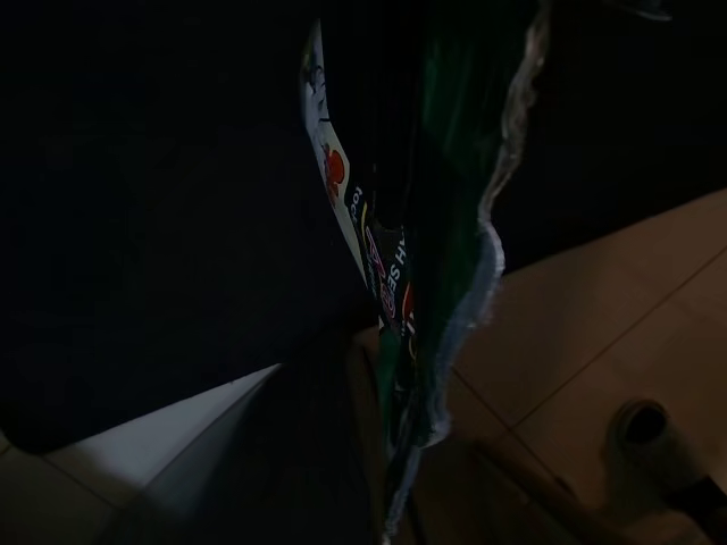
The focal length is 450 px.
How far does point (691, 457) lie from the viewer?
87.2 centimetres

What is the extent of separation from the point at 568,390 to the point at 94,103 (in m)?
0.91

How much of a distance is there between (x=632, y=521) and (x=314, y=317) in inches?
32.50

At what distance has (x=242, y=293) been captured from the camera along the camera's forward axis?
70.6cm

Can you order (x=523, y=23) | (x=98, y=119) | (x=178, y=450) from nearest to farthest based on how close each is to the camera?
(x=523, y=23) < (x=98, y=119) < (x=178, y=450)

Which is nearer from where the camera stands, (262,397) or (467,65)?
(467,65)

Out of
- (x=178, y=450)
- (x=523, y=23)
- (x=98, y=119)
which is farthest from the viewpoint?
(x=178, y=450)

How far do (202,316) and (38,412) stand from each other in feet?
1.06

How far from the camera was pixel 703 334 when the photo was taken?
841mm

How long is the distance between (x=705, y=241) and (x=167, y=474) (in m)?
1.03

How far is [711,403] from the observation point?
34.76 inches

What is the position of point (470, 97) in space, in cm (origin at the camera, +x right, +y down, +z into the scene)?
(1.8, -3.0, 7.5)

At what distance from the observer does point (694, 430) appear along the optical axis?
89.7cm

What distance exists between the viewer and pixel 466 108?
0.251 ft

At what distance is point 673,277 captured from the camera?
800 mm

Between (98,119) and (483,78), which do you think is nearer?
(483,78)

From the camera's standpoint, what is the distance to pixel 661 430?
85.8 centimetres

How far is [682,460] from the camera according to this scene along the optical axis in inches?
34.15

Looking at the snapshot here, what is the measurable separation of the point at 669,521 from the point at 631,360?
1.360 ft

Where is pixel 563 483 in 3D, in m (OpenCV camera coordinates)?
(0.407, 0.413, 0.905)

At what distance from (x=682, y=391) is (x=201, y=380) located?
901 mm

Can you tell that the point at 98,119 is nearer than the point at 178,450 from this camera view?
Yes

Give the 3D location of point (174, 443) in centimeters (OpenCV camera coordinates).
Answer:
(-32.5, 28.2, 77.1)
